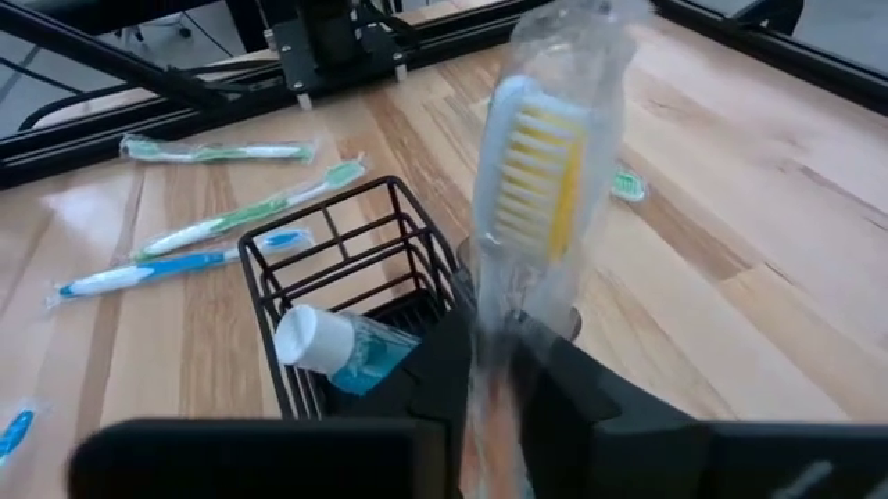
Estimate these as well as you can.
Prompt: How far must the end effector move forward until its tips are level with the toothbrush at column 350, row 171 (inches)?
Response: 10.5 inches

Prompt: so is the toothbrush at column 350, row 171 left of the tool tip or what
(yes/no)
Response: yes

